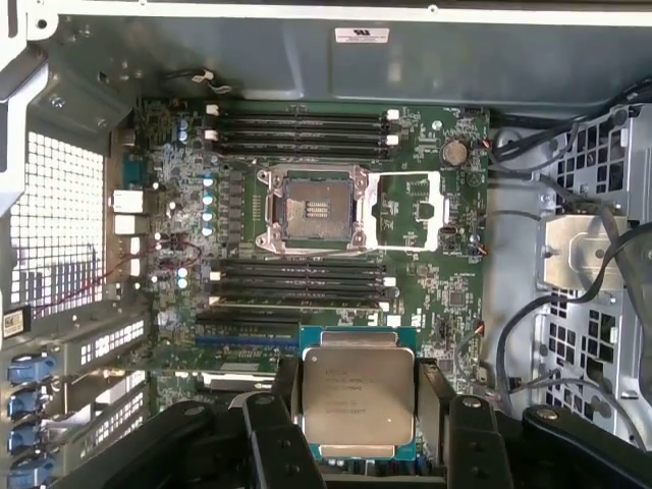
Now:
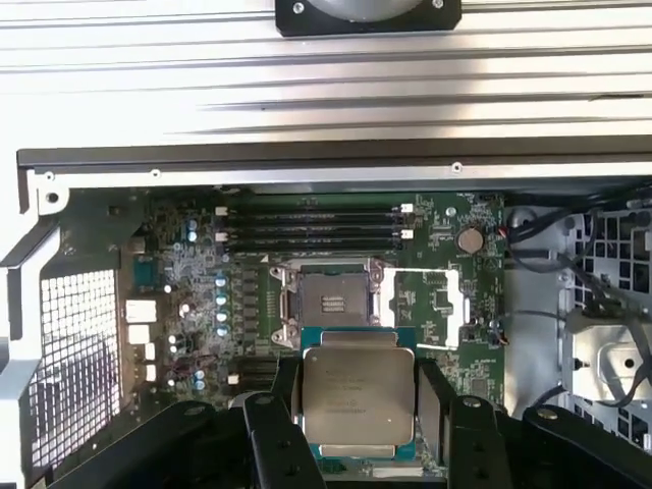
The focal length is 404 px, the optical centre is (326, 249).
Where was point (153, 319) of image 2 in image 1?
[139, 210]
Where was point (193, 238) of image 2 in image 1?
[183, 138]
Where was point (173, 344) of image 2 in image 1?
[158, 241]
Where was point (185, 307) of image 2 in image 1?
[172, 204]
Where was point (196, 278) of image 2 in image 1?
[184, 180]
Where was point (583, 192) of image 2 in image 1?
[568, 115]
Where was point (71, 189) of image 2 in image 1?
[60, 16]
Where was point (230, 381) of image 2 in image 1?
[212, 278]
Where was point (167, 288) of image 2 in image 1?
[155, 185]
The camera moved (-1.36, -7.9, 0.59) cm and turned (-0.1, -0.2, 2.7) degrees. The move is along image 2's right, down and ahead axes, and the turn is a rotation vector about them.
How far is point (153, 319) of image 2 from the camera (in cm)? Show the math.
Match in image 1: (139, 210)
Lens distortion: small
Without the rotation = (139, 210) rotated by (0.1, 0.2, -2.7) degrees = (139, 218)
Shift in y = 218 - 319 = -101 px
Pixels from centre = 218 - 249 = -31 px
Depth = (focal length * move down - pixels from centre * move ahead) / shift = (404 * (-7.9) - (-31) * 0.59) / (-101) = (-3191.6 - (-18.29)) / (-101) = -3173.31 / (-101) = 31.4 cm
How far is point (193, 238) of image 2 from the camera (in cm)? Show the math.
Match in image 1: (183, 138)
Lens distortion: small
Without the rotation = (183, 138) rotated by (0.1, 0.2, -2.7) degrees = (179, 144)
Shift in y = 144 - 238 = -94 px
Pixels from centre = 144 - 249 = -105 px
Depth = (focal length * move down - pixels from centre * move ahead) / shift = (404 * (-7.9) - (-105) * 0.59) / (-94) = (-3191.6 - (-61.95)) / (-94) = -3129.65 / (-94) = 33.3 cm
